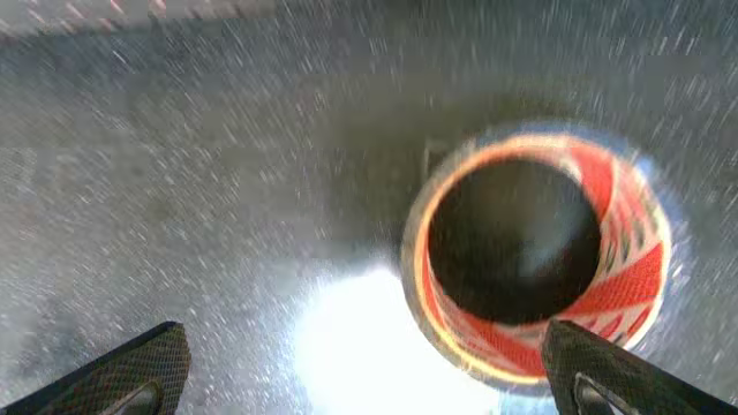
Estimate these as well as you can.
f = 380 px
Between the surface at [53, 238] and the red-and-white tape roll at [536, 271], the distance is 28 centimeters.
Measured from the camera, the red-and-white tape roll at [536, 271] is 17 centimeters away.
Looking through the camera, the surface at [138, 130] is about 22 centimeters away.
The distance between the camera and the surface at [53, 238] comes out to 23 centimeters.
